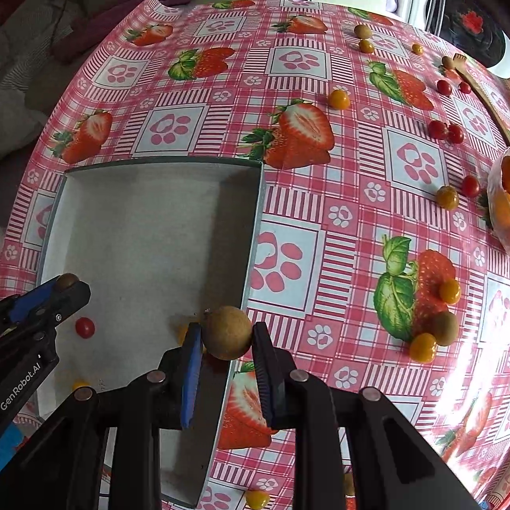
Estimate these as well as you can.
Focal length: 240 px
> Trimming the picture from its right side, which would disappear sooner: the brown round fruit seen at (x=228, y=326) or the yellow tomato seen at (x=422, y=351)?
The yellow tomato
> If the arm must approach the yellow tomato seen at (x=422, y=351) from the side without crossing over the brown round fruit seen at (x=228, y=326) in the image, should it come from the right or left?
Right
